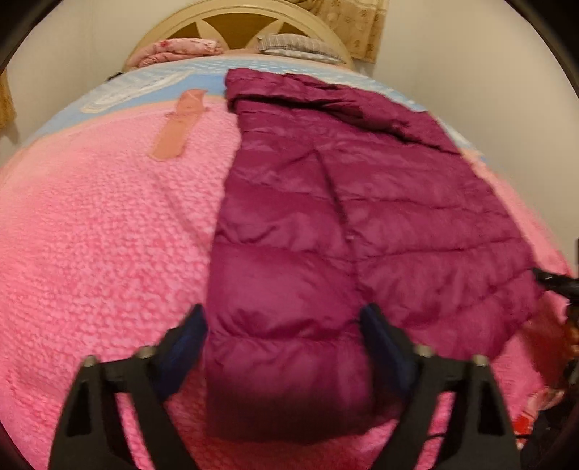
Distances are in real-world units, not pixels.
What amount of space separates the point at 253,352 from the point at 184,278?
52 millimetres

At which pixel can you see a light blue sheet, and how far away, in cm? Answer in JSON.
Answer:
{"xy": [152, 86], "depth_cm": 36.5}

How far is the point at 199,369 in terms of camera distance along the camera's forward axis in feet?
0.28

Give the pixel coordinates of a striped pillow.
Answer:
(293, 45)

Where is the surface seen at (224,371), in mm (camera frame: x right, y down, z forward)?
(-25, 54, 81)

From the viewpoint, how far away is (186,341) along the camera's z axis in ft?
0.25

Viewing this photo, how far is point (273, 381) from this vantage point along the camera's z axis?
80 millimetres

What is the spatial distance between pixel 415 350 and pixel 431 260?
7.9 centimetres

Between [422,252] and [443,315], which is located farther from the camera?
[422,252]

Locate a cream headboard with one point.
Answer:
(238, 21)

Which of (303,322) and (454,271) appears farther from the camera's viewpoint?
(454,271)

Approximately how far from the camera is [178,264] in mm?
110

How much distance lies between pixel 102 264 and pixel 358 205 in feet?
0.55

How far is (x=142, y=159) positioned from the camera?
0.16 meters

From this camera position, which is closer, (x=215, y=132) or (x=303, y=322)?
(x=303, y=322)

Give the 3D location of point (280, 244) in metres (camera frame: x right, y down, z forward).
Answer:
(-0.001, 0.000, 0.117)

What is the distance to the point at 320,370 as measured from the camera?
85 millimetres

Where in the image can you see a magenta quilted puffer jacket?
[325,216]

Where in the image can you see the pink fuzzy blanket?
(90,253)

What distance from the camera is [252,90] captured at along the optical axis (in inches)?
9.34

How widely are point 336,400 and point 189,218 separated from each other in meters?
0.13

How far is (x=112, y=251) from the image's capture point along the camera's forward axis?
0.11 m
